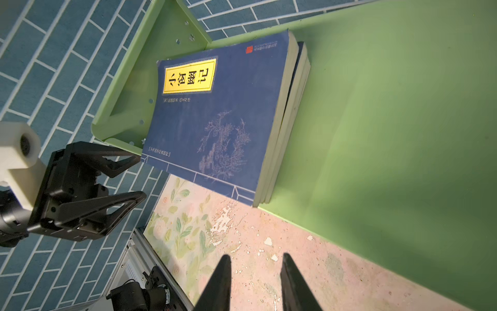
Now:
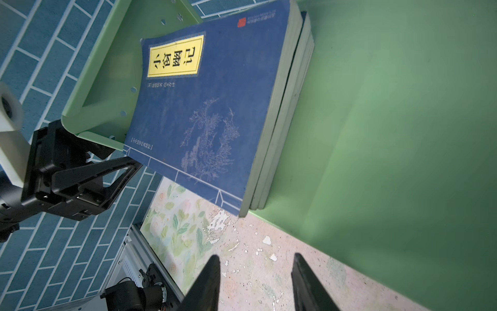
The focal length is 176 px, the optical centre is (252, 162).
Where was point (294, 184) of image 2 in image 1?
[295, 182]
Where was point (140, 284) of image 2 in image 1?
[144, 287]
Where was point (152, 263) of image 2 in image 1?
[155, 265]
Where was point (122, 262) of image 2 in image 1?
[125, 265]
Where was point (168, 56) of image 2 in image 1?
[183, 75]
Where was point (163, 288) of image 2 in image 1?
[166, 289]
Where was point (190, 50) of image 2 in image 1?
[204, 70]
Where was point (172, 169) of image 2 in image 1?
[190, 172]
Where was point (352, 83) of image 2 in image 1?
[342, 98]
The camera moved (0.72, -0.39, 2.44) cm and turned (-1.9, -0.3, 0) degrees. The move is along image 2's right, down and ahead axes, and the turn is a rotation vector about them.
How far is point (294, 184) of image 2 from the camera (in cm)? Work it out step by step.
In image 1: (295, 182)
Lens distortion: small
Without the rotation = (295, 182) rotated by (1.9, 0.3, 0) degrees = (296, 176)
Parallax in y = 176 - 184 = -8 px, too small to triangulate
Depth ≈ 12.2 cm
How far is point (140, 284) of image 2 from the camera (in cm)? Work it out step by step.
In image 1: (144, 287)
Lens distortion: small, but non-square pixels can throw off triangulation
Depth ≈ 56.9 cm
